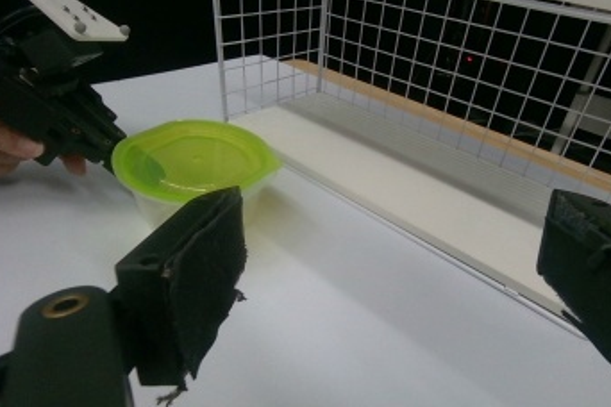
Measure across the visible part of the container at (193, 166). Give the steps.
Actual size ≈ 10.5 cm
Edge pixels: (120, 183), (272, 150)
Size in pixels = √((272 - 120)² + (183 - 150)²) = 156 px
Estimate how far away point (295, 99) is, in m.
0.51
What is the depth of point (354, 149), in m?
0.41
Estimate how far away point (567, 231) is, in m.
0.09
